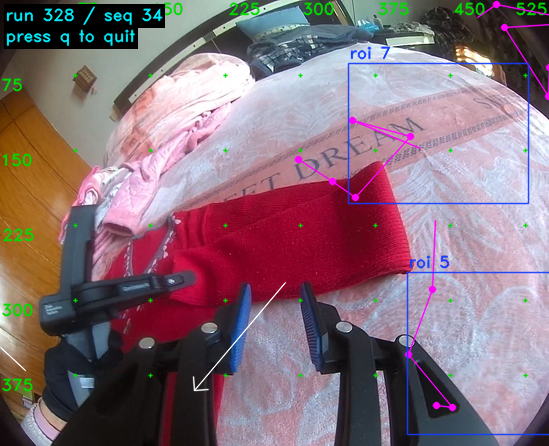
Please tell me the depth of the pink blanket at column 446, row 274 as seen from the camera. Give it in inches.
4.9
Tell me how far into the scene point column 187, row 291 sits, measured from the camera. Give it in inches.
8.8
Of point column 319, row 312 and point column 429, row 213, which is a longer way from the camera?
point column 429, row 213
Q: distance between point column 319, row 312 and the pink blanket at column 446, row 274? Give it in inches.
4.8
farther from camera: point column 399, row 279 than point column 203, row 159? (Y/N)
N
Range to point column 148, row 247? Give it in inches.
14.3
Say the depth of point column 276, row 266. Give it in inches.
7.6
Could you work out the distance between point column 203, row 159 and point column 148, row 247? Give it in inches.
10.1
